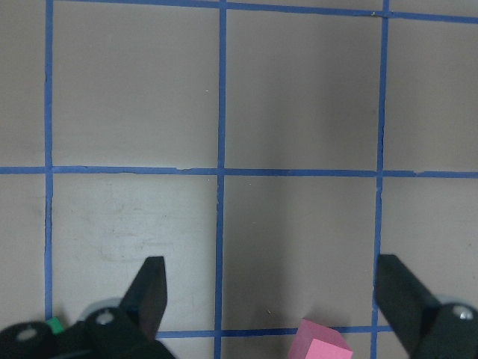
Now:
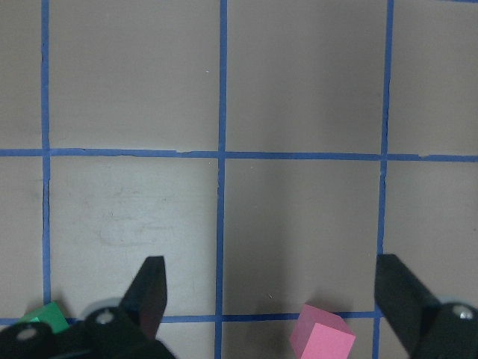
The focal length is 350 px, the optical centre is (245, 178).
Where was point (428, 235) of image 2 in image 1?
[424, 250]
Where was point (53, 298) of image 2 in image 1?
[54, 314]
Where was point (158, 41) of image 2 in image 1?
[159, 62]
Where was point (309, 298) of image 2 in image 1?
[307, 313]
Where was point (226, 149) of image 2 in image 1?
[225, 166]
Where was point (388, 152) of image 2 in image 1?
[384, 168]
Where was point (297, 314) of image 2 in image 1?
[295, 329]
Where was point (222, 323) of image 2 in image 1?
[222, 338]
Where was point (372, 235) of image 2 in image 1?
[369, 251]
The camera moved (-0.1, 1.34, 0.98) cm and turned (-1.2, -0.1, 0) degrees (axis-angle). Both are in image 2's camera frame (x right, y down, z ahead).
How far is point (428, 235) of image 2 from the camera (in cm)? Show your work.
In image 1: (424, 250)
Lens distortion: small
With the camera's turn undone = (424, 250) rotated by (1.2, 0.1, 0) degrees = (424, 242)
Shift in y = 242 - 235 = 7 px, too small to triangulate
Depth by eye: about 52.7 cm
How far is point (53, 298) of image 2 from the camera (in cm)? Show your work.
In image 1: (54, 314)
Lens distortion: small
With the camera's turn undone = (54, 314) rotated by (1.2, 0.1, 0) degrees = (56, 306)
Shift in y = 306 - 298 = 8 px, too small to triangulate
Depth by eye: about 48.3 cm
